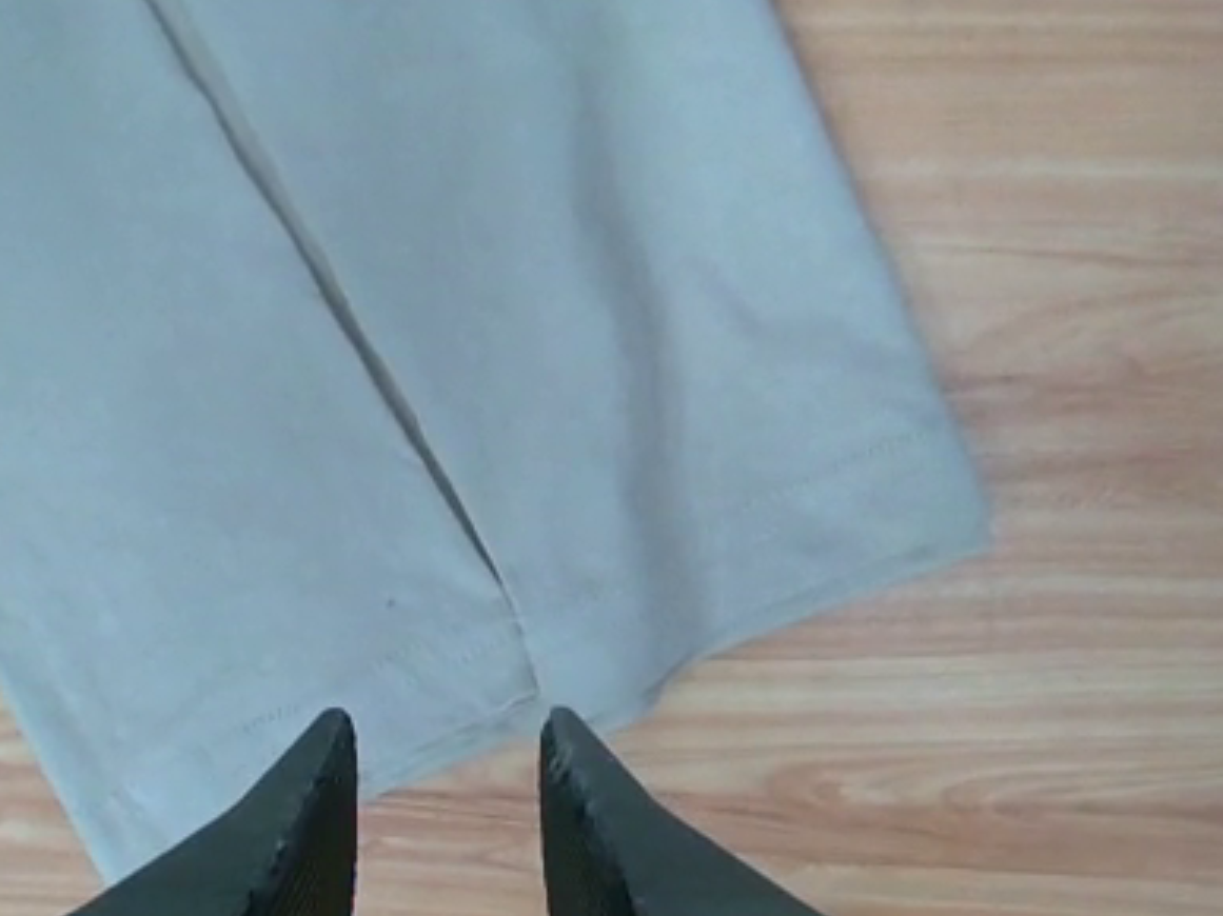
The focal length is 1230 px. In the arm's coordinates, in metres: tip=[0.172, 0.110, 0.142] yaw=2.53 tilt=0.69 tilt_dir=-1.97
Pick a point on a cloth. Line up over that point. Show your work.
Cloth: at (327, 276)
Going straight down, the gripper lands at: (548, 562)
Error right in the image ≈ -0.050 m
Error up in the image ≈ 0.061 m
Image right, in the arm's axes = (cos(yaw), sin(yaw)) = (cos(2.53), sin(2.53)) = (-0.819, 0.574)
Image up, in the arm's axes = (-sin(yaw), cos(yaw)) = (-0.574, -0.819)
Move = error right × image right + error up × image up = -0.050 × (-0.819, 0.574) + 0.061 × (-0.574, -0.819) = (0.006, -0.079) m
Goal = tip + move = (0.172, 0.110) + (0.006, -0.079) = (0.178, 0.031) m
Distance to move = √(0.006² + (-0.079)²) = 0.079 m
Lined up before moving (within 0.02 m)? 0.079 ≥ 0.02, so no
